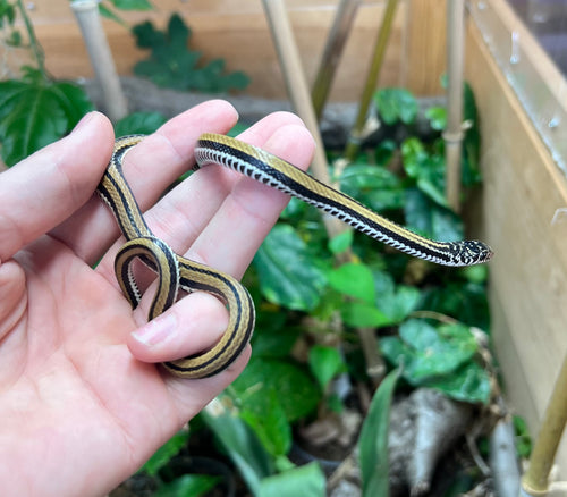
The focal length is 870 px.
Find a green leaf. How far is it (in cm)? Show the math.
Location: (180, 60)
Edges: (133, 33), (240, 89)
Size in the image = √((240 − 133)² + (89 − 33)²) = 121 px
Actual size ≈ 11.0 cm
Distance = focal length × actual size / size in the image = 870 × 11.0 / 121 = 79.1 cm
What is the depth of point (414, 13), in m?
0.75
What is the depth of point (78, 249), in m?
0.46
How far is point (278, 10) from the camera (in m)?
0.50
